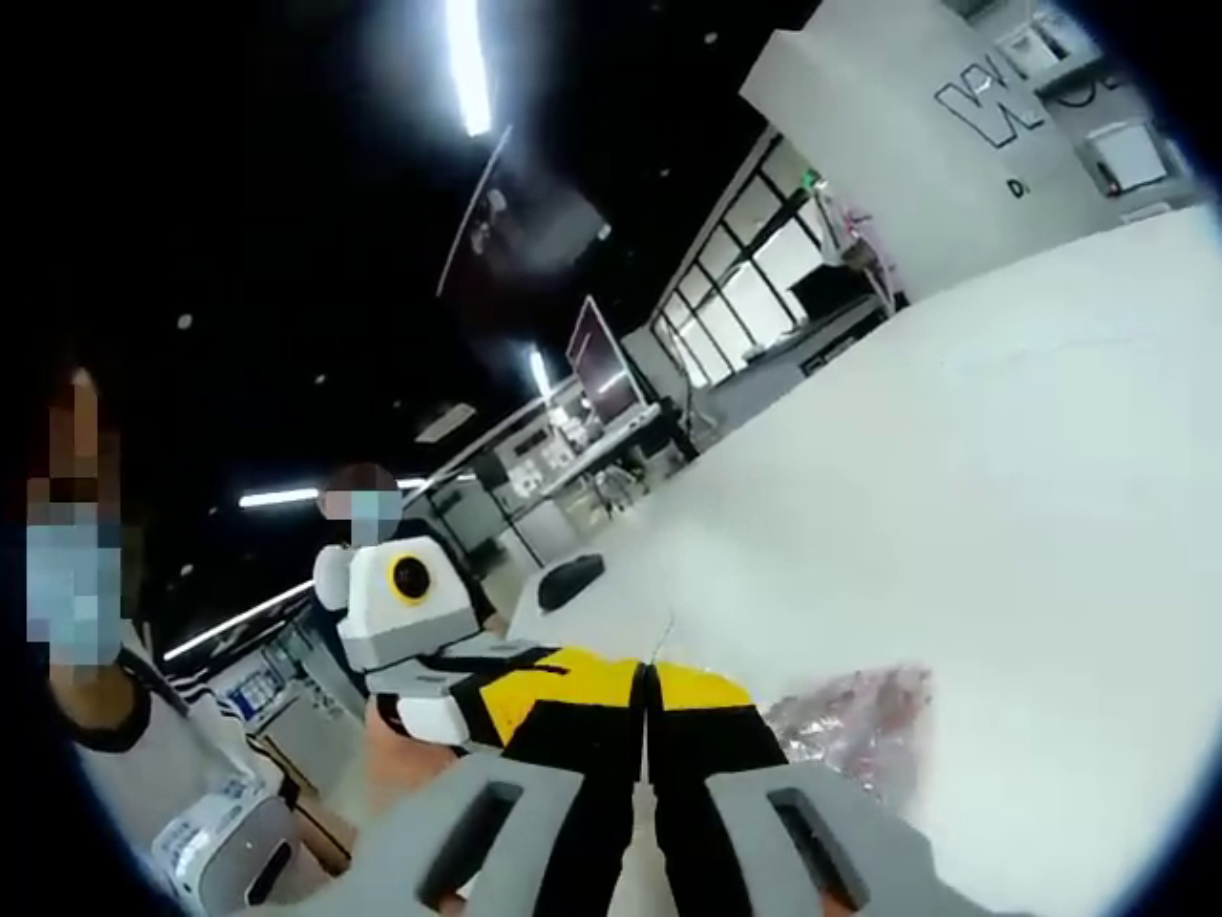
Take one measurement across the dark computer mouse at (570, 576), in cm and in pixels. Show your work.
True size ≈ 9.8 cm
Opposite edges: (539, 602), (598, 554)
Apparent size = sqrt((598 - 539)^2 + (602 - 554)^2) = 76 px
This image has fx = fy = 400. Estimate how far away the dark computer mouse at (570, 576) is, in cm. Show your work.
Distance from the camera = focal length * true size / apparent size = 400 * 9.8 / 76 = 51.6 cm
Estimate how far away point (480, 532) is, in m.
4.964
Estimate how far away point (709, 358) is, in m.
5.247
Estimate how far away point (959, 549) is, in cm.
14.6
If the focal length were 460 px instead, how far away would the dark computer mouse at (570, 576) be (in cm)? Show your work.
Distance from the camera = focal length * true size / apparent size = 460 * 9.8 / 76 = 59.3 cm
